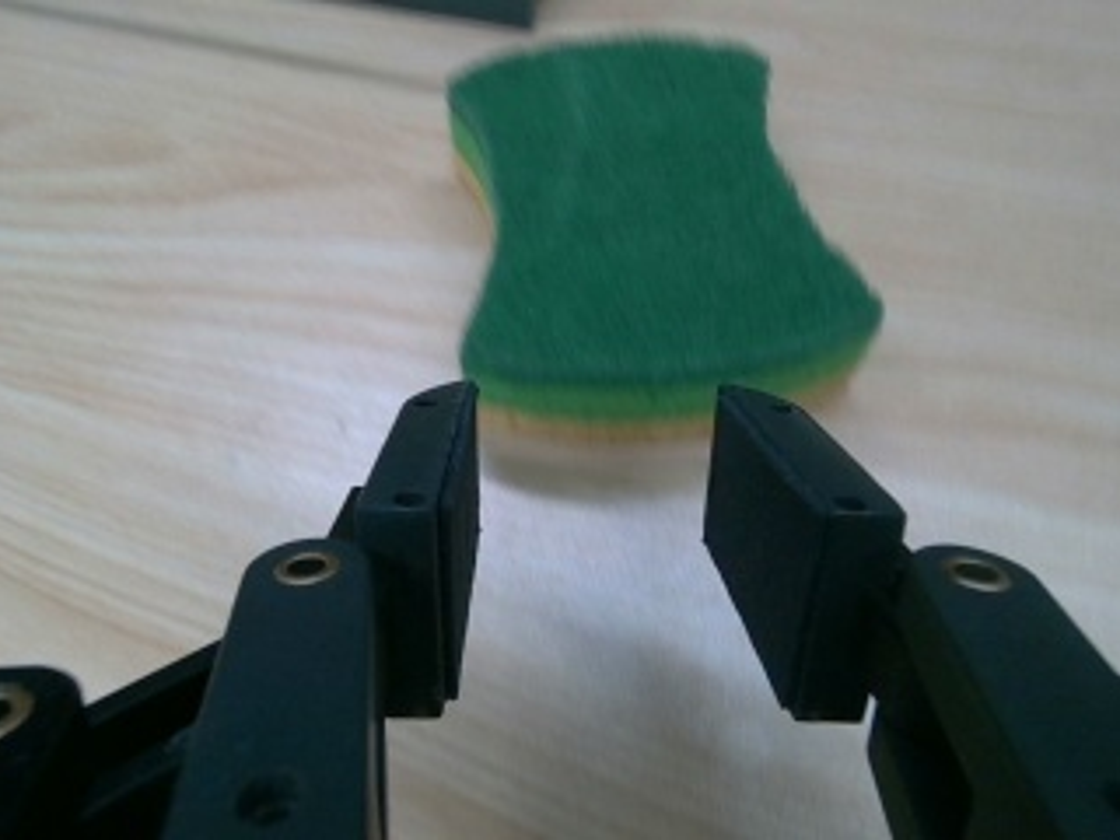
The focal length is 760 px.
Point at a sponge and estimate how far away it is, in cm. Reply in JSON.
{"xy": [652, 225], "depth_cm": 14.5}
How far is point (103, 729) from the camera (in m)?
0.06
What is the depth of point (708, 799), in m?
0.12
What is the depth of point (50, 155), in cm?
20.9
